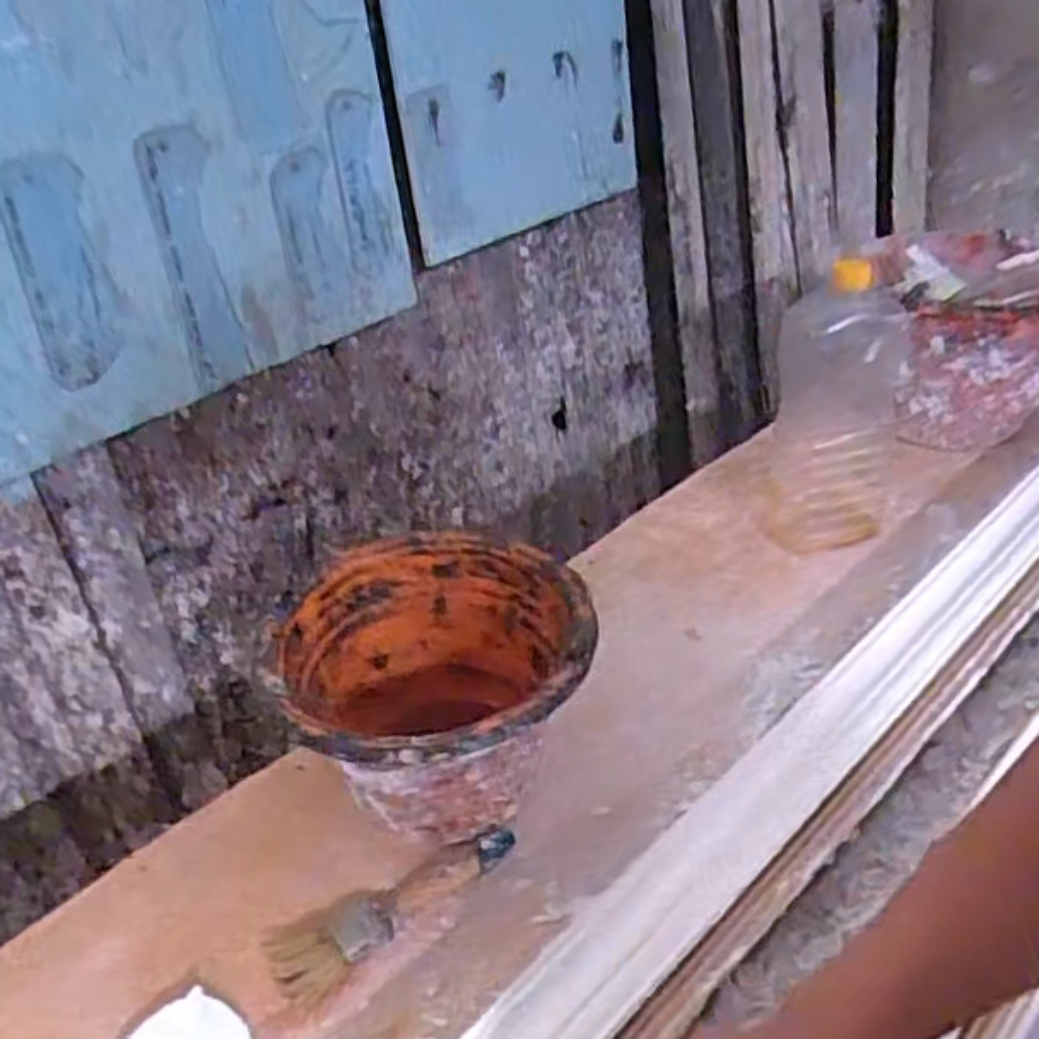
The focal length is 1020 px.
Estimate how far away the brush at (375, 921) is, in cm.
75.6
